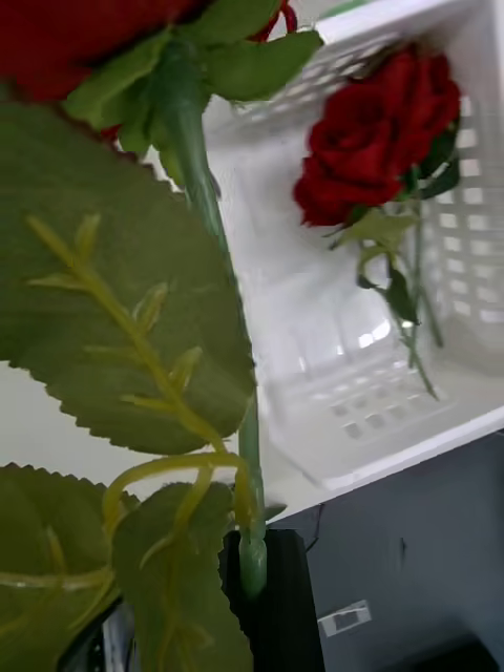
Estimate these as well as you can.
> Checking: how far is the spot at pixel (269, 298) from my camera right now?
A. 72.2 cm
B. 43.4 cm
B
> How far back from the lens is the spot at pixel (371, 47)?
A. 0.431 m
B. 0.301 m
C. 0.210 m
B
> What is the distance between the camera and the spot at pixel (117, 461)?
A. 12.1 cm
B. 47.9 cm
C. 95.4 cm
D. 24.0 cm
B
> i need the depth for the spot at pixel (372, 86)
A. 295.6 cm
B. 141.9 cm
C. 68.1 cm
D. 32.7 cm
D
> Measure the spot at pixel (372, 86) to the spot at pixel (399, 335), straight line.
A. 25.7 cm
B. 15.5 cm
A
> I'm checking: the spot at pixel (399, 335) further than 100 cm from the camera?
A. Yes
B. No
B
